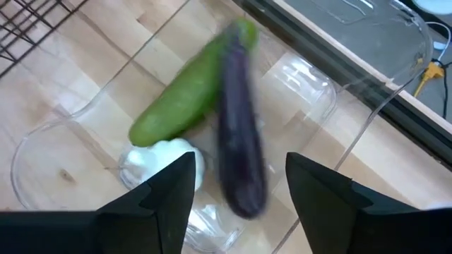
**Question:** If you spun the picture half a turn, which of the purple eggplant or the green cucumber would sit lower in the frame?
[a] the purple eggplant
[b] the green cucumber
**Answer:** [b]

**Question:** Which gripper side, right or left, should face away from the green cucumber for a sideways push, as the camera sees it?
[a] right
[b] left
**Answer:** [a]

